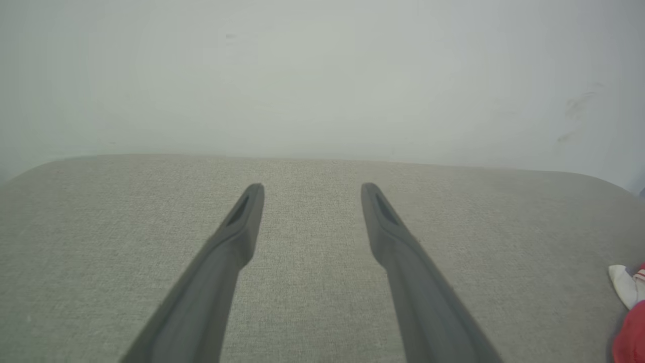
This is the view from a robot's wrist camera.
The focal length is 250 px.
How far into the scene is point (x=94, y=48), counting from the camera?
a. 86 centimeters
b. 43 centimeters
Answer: b
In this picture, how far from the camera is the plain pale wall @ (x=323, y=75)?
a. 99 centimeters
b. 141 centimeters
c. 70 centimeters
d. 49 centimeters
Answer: d
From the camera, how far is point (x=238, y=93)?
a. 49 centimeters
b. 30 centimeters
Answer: a
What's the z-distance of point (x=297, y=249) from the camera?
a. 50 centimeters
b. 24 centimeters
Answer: b
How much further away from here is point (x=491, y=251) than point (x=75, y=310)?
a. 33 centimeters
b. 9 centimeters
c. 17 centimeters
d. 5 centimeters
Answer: b
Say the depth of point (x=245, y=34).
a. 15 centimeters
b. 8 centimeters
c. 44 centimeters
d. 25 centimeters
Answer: c
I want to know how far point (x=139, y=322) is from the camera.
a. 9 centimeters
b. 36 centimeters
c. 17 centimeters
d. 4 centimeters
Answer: c
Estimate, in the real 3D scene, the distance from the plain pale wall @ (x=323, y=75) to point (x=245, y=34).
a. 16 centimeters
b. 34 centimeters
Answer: a
